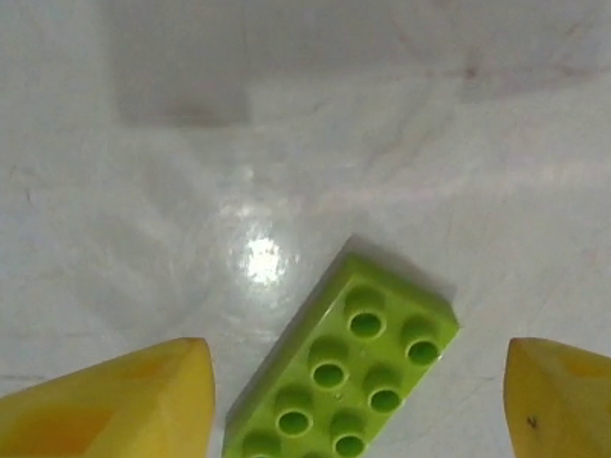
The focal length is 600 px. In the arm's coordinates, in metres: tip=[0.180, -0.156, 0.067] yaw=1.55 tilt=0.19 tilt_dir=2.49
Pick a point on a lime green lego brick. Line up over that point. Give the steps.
Lime green lego brick: pixel (364, 341)
Where the gripper would land: (331, 228)
Gap right in the picture ≈ 0.006 m
Gap up in the picture ≈ -0.024 m
Picture right, in the arm's axes = (cos(yaw), sin(yaw)) = (cos(1.55), sin(1.55)) = (0.021, 1.000)
Picture up, in the arm's axes = (-sin(yaw), cos(yaw)) = (-1.000, 0.021)
Move = gap right × picture right + gap up × picture up = 0.006 × (0.021, 1.000) + (-0.024) × (-1.000, 0.021) = (0.024, 0.005) m
New position = tip + move = (0.180, -0.156) + (0.024, 0.005) = (0.204, -0.151) m
Length of the move = √(0.024² + 0.005²) = 0.025 m
Already lined up (within 0.02 m)? 0.025 ≥ 0.02, so no
